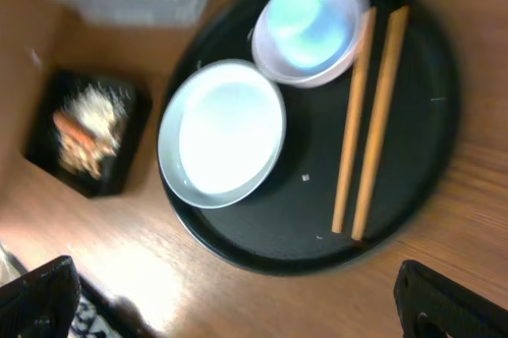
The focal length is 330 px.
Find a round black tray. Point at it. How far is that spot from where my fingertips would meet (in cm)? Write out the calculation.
Where the fingertips would meet: at (231, 274), depth: about 9.5 cm
Round black tray: at (268, 232), depth: about 37.6 cm
Forward = object depth - fingertip depth = 37.6 - 9.5 = 28.1 cm
Right of the fingertips: about 4.1 cm
Down from the fingertips: about 5.5 cm
Distance = sqrt(forward^2 + right^2 + down^2) = sqrt(28.1^2 + 4.1^2 + 5.5^2) = 28.9 cm
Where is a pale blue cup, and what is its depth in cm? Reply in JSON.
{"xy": [308, 27], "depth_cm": 35.2}
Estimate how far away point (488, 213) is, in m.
0.279
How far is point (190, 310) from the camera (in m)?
0.414
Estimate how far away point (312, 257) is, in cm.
34.5
